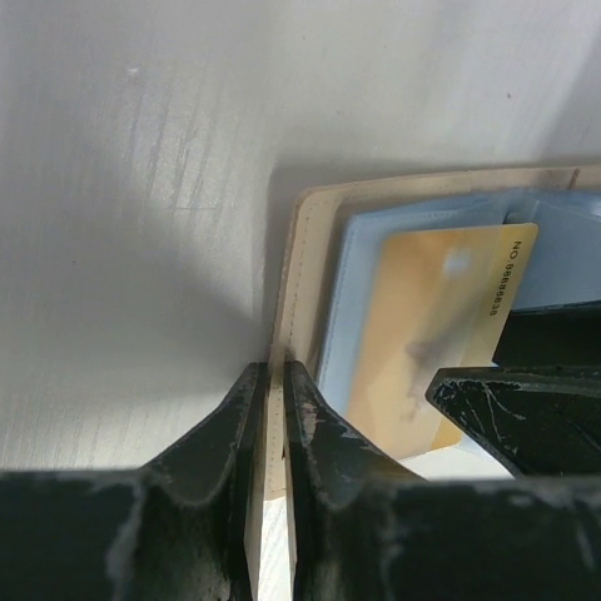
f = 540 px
- what's the forward distance to the yellowish card from the fingertips along the tool axis
Measure in centimeters.
= 2.2
- Need the left-right offset of the yellowish card wrt the fingertips. Measure in centimeters.
= 4.9 to the right
